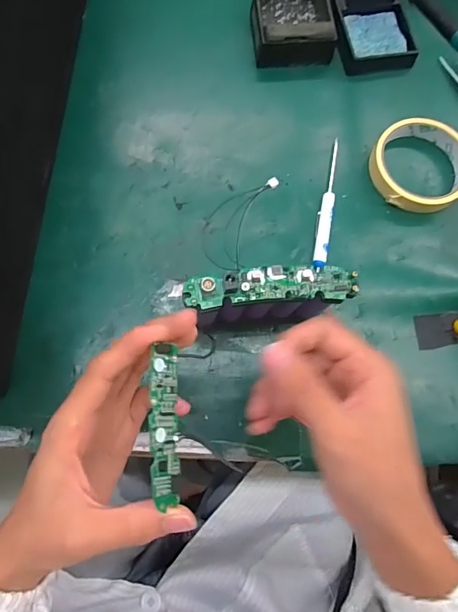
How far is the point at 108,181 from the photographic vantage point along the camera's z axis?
15.82 inches

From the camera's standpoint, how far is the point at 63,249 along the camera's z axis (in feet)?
1.249

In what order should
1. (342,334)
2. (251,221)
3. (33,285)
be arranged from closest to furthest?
(342,334), (33,285), (251,221)

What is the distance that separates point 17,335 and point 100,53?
29.6 cm

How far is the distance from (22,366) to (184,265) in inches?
6.24

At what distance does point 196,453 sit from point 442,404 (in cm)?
20.6

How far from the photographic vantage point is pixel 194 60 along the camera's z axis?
0.442 metres

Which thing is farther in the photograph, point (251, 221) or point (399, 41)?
point (399, 41)

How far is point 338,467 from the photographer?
23.7 cm

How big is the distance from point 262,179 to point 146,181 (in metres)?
0.109

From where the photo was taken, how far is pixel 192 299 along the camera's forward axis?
0.977ft

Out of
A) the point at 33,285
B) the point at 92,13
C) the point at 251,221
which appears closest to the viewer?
the point at 33,285

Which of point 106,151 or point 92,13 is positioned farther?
point 92,13

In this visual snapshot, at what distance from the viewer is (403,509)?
23.9 cm

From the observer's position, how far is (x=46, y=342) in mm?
356

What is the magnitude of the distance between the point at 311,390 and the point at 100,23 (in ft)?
1.444

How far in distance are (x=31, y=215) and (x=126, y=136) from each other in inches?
4.80

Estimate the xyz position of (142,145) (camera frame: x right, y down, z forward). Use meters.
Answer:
(-0.083, -0.154, 0.412)

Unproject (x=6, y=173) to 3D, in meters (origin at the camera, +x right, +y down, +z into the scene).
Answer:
(-0.152, -0.091, 0.287)

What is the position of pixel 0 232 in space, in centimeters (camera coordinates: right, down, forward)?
(-15.8, -5.1, 29.2)

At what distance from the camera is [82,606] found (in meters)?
0.409

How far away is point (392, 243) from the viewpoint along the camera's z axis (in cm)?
40.9

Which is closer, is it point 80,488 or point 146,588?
point 80,488
